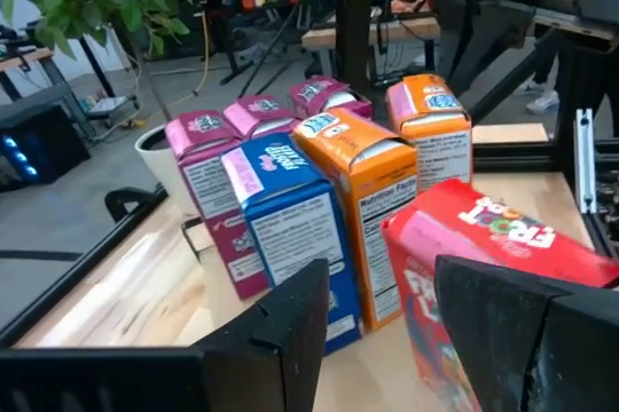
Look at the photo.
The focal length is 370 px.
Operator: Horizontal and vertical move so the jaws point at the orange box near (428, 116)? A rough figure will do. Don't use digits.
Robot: Four centimetres right, then three centimetres up
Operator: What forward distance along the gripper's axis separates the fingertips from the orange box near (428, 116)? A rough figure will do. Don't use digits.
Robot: Twelve centimetres
